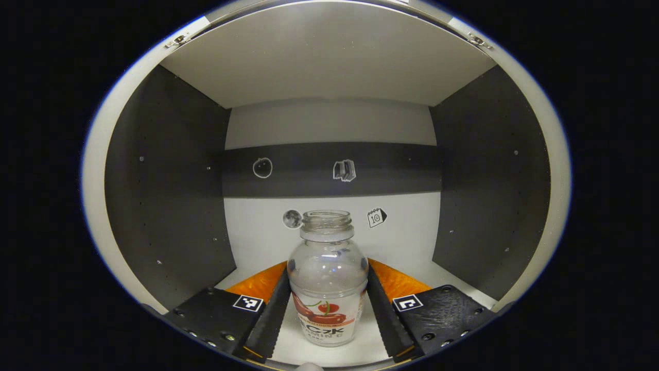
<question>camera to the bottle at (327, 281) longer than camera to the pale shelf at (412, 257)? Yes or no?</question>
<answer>no</answer>
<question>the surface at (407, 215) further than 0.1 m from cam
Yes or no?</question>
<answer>yes</answer>
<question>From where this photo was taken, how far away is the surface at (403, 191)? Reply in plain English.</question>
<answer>From where the picture was taken, the surface at (403, 191) is about 0.308 m away.</answer>
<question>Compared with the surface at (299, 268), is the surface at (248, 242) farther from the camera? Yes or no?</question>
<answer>yes</answer>
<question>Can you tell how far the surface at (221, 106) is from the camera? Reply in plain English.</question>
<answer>Relative to the camera, the surface at (221, 106) sits at a depth of 0.249 m.</answer>
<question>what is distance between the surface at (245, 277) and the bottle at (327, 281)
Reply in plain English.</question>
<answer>The distance of the surface at (245, 277) from the bottle at (327, 281) is about 0.304 m.</answer>
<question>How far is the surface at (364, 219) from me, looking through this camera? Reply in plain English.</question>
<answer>The distance from the camera to the surface at (364, 219) comes out to 0.307 m.</answer>
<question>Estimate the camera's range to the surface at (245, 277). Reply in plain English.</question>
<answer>In this image, the depth of the surface at (245, 277) is roughly 0.276 m.</answer>
